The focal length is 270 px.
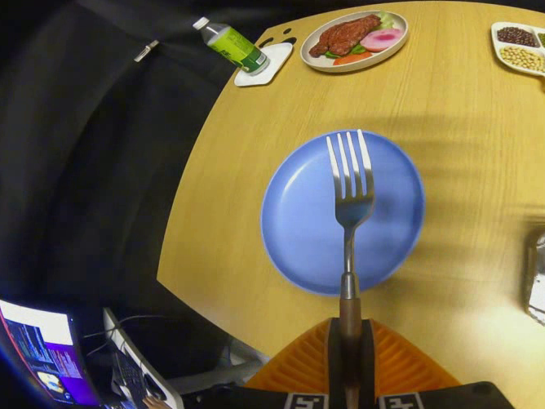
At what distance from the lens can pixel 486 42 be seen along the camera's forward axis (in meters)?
0.232

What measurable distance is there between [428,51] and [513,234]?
1.075 feet

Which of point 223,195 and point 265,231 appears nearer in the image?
point 265,231

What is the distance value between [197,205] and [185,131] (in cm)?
55.3

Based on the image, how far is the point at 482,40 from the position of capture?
9.32 inches

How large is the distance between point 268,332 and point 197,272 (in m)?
0.183

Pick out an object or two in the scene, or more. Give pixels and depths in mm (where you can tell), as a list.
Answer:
- laptop (50, 353)
- green-labelled bottle (233, 45): 440 mm
- blue plate (298, 221): 328 mm
- metal fork (352, 196)

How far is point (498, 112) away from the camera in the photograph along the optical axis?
208 mm

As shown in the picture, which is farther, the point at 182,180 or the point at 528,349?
the point at 182,180

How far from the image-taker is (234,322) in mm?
367

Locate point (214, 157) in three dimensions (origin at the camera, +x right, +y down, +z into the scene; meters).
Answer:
(-0.114, -0.101, 0.503)

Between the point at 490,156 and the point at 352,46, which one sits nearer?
the point at 490,156

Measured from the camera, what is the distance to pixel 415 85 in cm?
28.9

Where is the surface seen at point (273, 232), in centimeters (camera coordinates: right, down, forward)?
(0.1, 3.9, 33.5)

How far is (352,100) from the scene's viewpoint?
34.6 cm

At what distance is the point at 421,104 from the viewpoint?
276mm

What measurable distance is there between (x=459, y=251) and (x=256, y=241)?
0.857ft

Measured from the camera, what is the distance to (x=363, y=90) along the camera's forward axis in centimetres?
34.0
